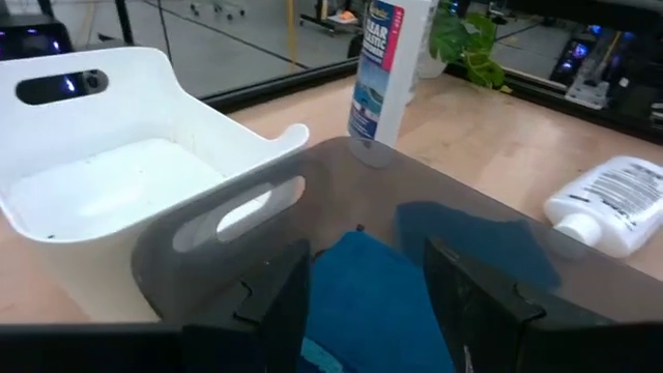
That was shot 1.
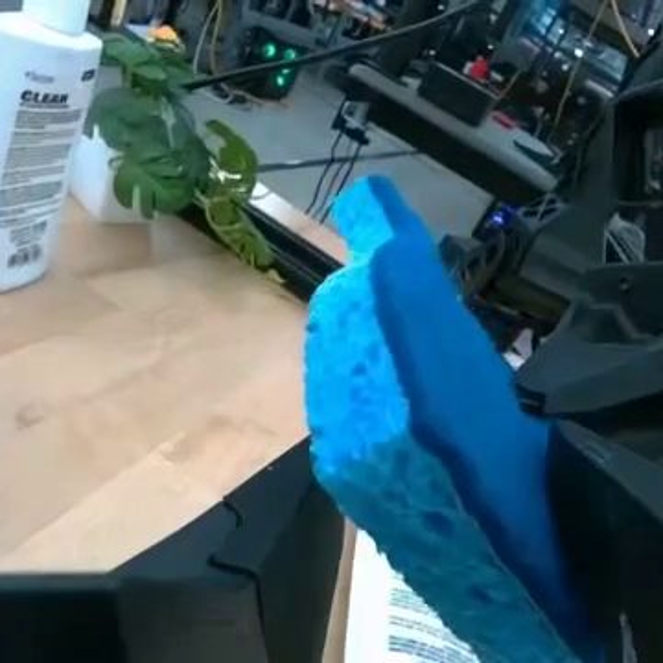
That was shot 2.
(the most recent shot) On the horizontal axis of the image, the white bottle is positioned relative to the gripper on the left.
